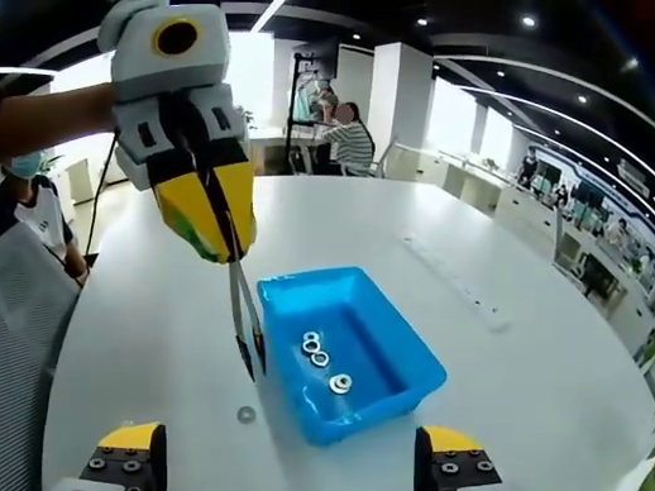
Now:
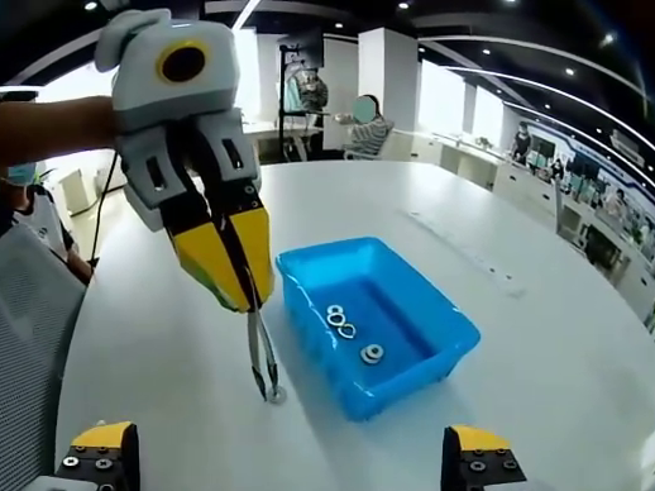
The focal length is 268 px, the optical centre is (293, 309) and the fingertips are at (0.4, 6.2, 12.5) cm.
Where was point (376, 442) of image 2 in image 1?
[335, 468]
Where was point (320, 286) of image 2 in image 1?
[299, 312]
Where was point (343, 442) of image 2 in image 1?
[304, 465]
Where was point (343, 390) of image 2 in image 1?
[307, 418]
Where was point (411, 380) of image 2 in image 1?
[374, 415]
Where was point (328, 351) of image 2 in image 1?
[298, 377]
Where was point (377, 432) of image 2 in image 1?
[338, 459]
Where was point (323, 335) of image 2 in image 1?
[295, 362]
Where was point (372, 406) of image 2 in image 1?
[334, 436]
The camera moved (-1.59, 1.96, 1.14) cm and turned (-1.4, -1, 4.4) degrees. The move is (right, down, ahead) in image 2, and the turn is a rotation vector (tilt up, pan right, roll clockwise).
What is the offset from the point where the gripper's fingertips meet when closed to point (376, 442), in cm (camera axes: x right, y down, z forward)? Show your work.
Match in image 1: (335, 468)
Lens distortion: too large to triangulate
Depth ≈ 17.2 cm
Right of the camera ≈ 6.0 cm
Down from the camera ≈ 9.7 cm
From the fingertips = (right, down, depth) - fingertips = (6.0, 9.7, 17.2) - (0.4, 6.2, 12.5) = (5.6, 3.5, 4.7) cm
Would the fingertips close on that exact spot? no
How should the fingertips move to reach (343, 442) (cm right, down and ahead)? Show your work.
Match in image 1: (304, 465)
Lens distortion: too large to triangulate
Depth ≈ 17.4 cm
Right of the camera ≈ 3.6 cm
Down from the camera ≈ 9.6 cm
From the fingertips = (right, down, depth) - fingertips = (3.6, 9.6, 17.4) - (0.4, 6.2, 12.5) = (3.2, 3.4, 4.9) cm
Would the fingertips close on that exact spot? no
